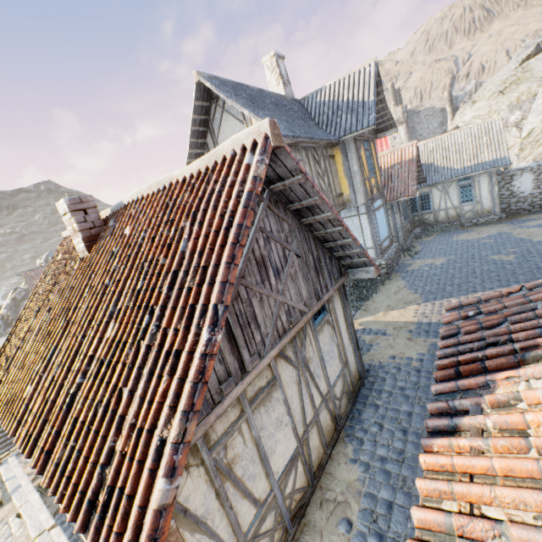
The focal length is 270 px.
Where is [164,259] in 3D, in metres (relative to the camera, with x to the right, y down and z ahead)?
(-1.37, -0.15, 3.48)

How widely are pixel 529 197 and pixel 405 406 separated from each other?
19.2 meters

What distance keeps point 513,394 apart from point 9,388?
7.30 m

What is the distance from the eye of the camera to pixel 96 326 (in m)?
3.81

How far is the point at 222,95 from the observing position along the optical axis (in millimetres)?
8992

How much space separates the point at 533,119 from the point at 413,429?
42168 mm

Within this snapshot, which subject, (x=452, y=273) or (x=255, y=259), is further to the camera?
(x=452, y=273)

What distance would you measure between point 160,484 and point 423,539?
5.59 feet

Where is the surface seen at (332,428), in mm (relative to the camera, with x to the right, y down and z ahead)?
(1305, 3338, 5758)

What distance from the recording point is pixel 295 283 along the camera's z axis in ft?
15.3

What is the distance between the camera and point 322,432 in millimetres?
5344

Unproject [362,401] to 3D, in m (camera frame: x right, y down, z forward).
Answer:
(2.22, 3.20, 6.62)

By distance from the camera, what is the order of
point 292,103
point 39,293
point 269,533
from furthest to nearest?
1. point 292,103
2. point 39,293
3. point 269,533

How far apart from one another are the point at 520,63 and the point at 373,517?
5754 cm

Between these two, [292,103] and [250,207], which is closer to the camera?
[250,207]

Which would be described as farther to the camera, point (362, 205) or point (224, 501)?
point (362, 205)

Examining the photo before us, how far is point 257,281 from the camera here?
389cm

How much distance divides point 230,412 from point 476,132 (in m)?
23.5

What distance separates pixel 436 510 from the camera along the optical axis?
1.58 meters

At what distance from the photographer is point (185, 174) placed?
4.30m

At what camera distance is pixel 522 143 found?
104 ft

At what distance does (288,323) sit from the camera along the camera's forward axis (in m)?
4.39

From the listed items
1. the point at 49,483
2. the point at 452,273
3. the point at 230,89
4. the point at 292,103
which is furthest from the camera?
the point at 292,103
